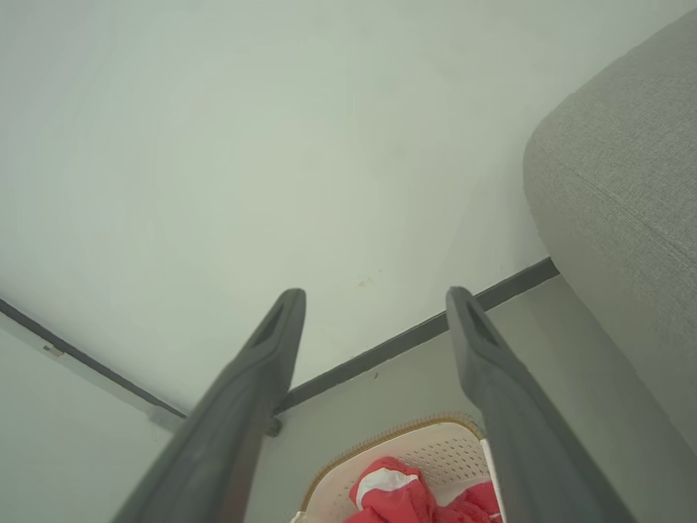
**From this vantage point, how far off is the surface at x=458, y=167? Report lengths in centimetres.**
Somewhere near 56.1 centimetres.

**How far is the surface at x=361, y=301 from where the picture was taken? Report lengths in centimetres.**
That's 72.6 centimetres.

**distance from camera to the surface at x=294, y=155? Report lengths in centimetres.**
Estimated at 58.0 centimetres.

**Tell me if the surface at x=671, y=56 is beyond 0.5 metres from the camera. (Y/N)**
N

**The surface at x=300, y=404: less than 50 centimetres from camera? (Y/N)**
N

